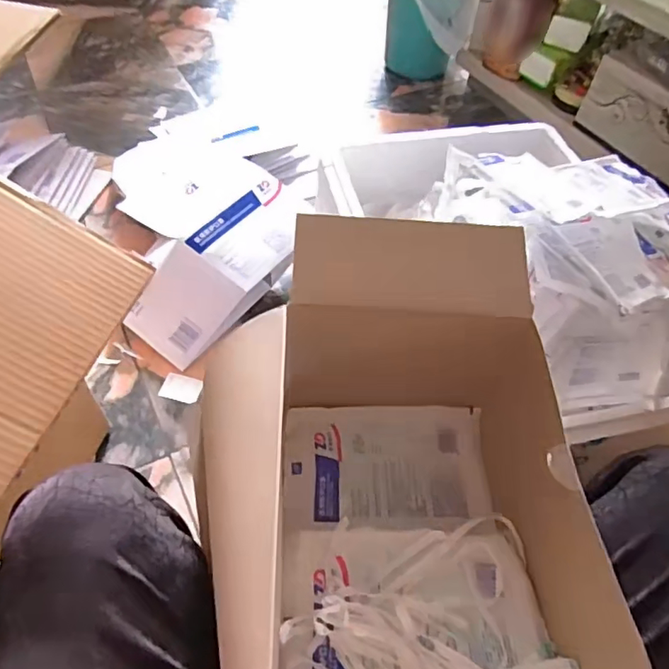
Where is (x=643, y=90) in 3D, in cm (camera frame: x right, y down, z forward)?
(64.0, -50.6, 112.2)

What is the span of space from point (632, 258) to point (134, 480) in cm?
64.6

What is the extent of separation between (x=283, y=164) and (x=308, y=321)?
2.893 feet

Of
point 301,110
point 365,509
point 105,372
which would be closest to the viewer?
point 365,509

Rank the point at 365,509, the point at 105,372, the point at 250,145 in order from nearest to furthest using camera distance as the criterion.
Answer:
the point at 365,509 < the point at 105,372 < the point at 250,145

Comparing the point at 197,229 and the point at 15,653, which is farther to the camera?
the point at 197,229

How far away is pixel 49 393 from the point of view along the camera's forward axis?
43.3 cm

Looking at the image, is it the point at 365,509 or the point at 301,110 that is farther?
the point at 301,110

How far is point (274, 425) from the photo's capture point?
0.36 metres

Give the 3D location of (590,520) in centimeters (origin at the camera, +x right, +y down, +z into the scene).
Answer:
(15.6, 11.4, 33.9)

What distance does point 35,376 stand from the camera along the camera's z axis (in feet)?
1.42

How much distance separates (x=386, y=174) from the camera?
927 mm

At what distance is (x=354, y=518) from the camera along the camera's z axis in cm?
49.5

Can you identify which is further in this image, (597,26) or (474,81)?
(474,81)

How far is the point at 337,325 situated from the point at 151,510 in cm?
20.3

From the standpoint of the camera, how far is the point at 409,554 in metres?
0.42

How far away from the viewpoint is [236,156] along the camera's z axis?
1.18 m

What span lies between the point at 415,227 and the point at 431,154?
0.53 metres

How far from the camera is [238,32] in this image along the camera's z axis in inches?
66.80

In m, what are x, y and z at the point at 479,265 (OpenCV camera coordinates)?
(0.113, -0.054, 0.424)

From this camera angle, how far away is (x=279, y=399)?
0.37 meters

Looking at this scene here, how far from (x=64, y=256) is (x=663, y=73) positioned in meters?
1.20

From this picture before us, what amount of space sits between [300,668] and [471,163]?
60.0cm
